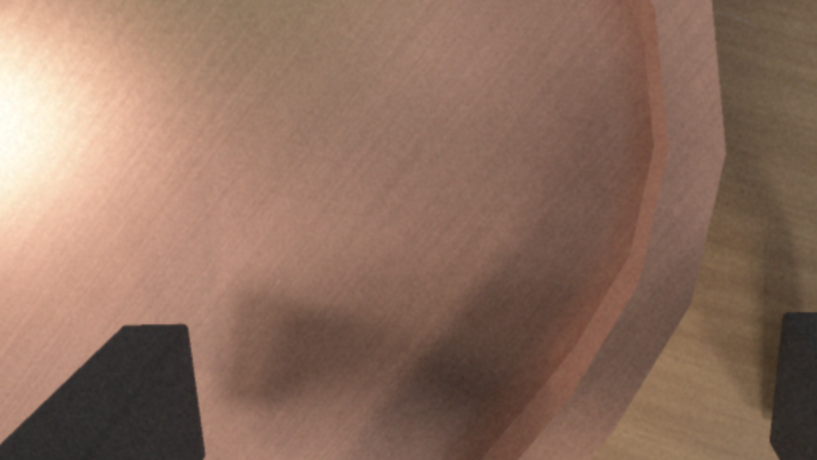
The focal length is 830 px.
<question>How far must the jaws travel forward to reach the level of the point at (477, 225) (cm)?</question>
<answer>1.3 centimetres.</answer>
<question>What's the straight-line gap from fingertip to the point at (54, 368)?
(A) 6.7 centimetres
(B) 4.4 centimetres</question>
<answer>(A)</answer>
